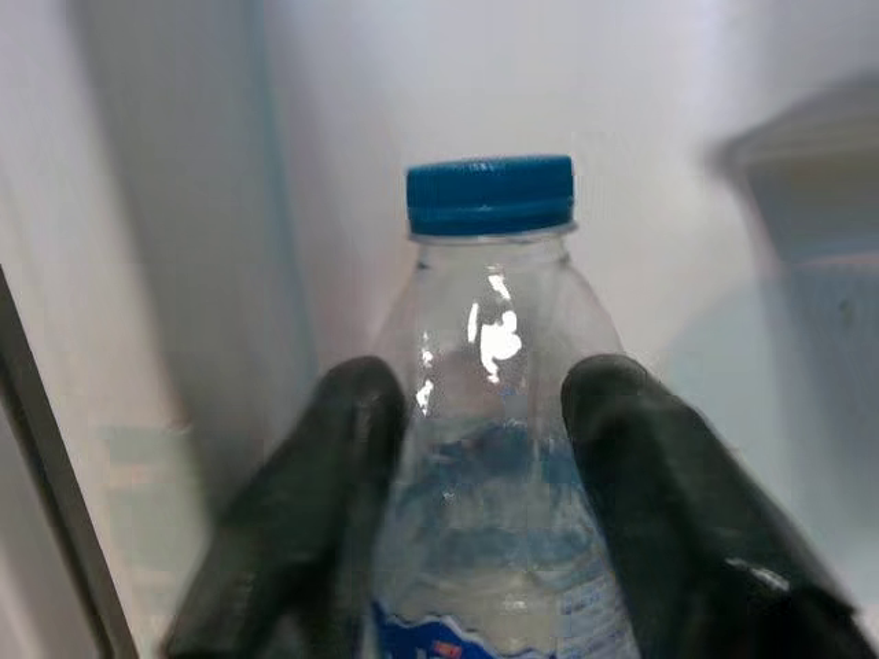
- the blue cap span across: 0.012 m
- the blue cap longest dimension: 0.029 m
- range to the blue cap: 0.089 m
